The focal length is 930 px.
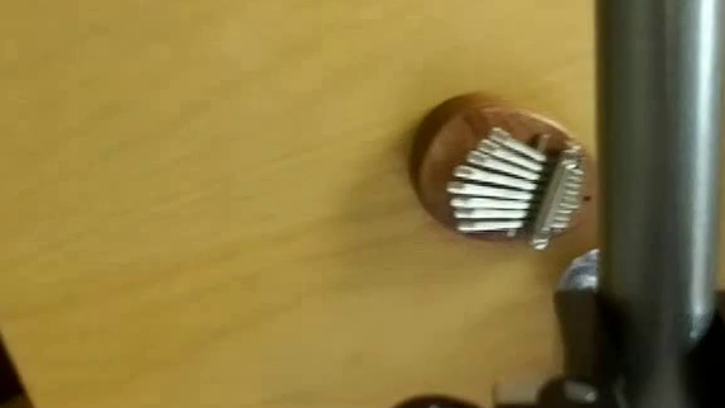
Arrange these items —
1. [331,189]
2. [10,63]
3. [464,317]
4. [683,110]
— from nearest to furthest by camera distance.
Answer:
[683,110] < [10,63] < [331,189] < [464,317]

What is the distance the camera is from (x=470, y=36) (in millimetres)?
326

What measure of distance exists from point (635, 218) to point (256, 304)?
0.232 m

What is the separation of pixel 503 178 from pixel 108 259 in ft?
0.466

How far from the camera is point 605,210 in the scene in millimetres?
147

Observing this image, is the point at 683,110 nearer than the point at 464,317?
Yes

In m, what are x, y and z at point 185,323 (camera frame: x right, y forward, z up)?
(-0.064, 0.356, -0.045)

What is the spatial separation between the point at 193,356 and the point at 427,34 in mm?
150

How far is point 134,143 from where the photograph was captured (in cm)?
32.7

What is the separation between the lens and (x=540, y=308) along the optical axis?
37.3cm

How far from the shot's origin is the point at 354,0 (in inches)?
12.47

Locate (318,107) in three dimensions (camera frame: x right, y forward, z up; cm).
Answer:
(-1.4, 32.9, 3.3)

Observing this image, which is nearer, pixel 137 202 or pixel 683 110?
pixel 683 110

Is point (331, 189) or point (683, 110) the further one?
point (331, 189)

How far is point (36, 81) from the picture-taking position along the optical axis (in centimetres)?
31.6

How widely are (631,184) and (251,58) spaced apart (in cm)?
20.2

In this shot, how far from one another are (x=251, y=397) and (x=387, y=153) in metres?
0.113

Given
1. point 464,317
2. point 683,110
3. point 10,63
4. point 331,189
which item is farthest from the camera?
point 464,317

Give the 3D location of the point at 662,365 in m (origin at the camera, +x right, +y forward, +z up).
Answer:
(0.050, 0.148, -0.027)

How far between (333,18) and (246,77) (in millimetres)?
36

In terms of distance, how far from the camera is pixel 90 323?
35.1cm

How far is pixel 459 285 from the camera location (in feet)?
1.193

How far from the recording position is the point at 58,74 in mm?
316
